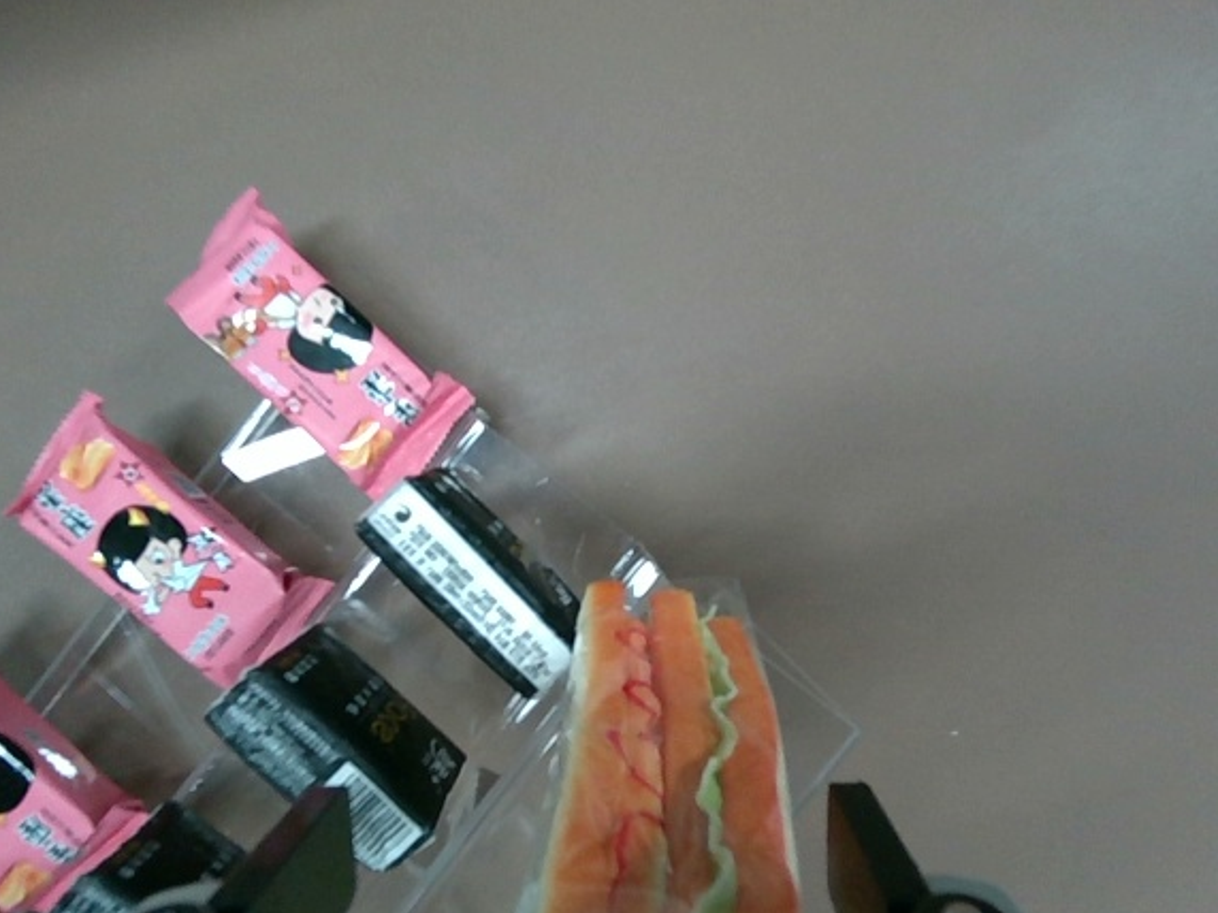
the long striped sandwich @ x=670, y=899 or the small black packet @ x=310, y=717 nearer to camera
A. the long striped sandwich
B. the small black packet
A
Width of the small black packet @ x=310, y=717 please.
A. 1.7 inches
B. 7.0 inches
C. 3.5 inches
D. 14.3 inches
A
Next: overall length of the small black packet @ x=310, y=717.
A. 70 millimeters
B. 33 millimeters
A
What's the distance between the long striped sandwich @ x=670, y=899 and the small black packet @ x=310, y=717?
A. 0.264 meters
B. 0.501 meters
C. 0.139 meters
C
